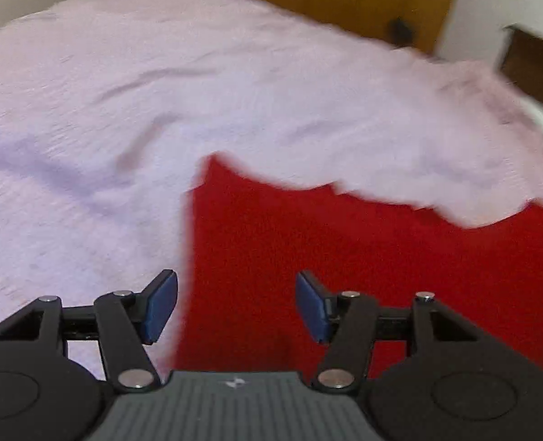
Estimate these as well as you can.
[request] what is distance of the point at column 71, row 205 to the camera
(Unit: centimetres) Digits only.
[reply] 25.4
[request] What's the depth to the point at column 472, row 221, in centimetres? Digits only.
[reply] 43.0
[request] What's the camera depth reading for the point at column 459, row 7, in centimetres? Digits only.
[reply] 198.6
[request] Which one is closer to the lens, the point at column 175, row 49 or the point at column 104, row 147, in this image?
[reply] point at column 104, row 147
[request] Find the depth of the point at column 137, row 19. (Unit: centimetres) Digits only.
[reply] 67.0
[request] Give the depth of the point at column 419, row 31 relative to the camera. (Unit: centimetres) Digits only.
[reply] 226.3
